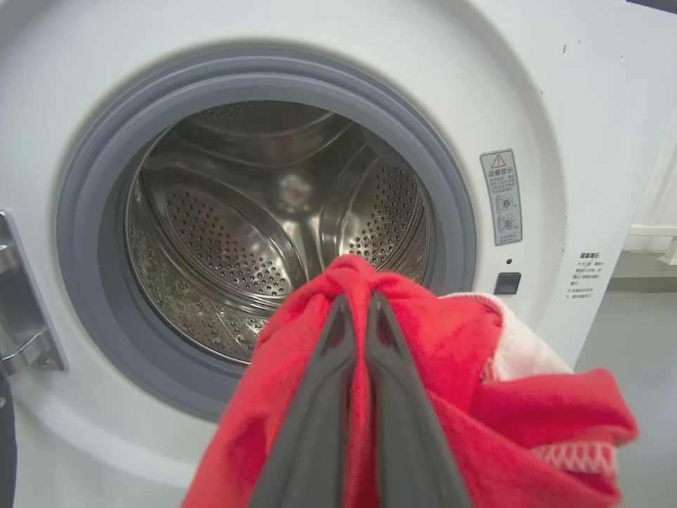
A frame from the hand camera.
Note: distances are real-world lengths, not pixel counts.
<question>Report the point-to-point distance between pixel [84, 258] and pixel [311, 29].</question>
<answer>Straight line: 231 mm.</answer>
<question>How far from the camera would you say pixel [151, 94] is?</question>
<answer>The camera is 231 mm from pixel [151, 94].</answer>
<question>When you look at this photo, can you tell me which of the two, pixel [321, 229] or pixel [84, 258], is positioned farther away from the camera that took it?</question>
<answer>Pixel [321, 229], it's more distant.</answer>
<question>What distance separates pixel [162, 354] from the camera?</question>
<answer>Pixel [162, 354] sits about 340 mm away.</answer>
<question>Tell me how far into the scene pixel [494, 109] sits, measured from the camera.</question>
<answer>The camera is 252 mm from pixel [494, 109].</answer>
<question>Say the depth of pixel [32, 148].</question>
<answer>Maybe 238 mm.</answer>
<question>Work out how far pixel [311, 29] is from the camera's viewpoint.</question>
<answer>Depth: 225 mm.</answer>
